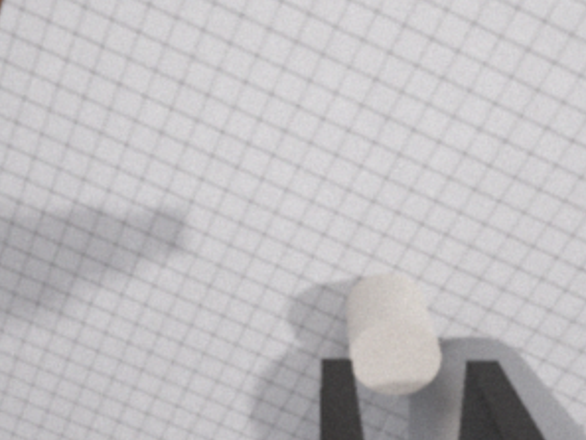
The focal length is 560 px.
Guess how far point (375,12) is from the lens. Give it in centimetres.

Around 22.0 cm

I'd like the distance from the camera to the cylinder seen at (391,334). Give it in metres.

Around 0.238 m

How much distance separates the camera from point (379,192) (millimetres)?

Around 252 mm

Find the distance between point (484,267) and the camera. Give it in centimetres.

Around 26.6 cm

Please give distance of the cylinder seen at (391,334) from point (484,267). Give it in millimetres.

Around 60 mm

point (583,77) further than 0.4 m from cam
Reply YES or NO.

NO

